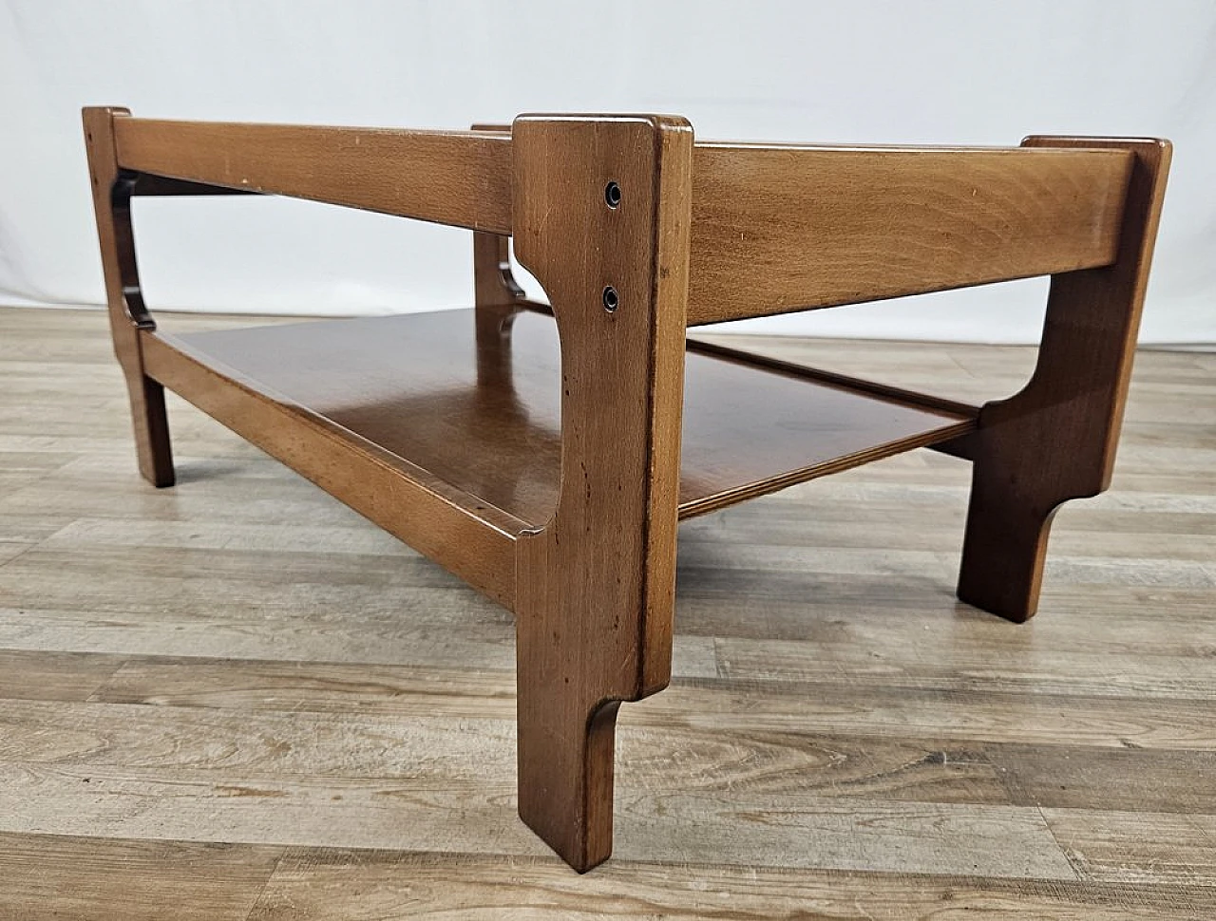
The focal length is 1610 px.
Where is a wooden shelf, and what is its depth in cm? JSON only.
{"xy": [521, 407], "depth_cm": 132.4}
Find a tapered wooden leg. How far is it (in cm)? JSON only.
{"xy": [603, 456], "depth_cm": 94.0}
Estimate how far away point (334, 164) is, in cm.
107.2
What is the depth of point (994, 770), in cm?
112.6
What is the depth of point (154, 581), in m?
1.36
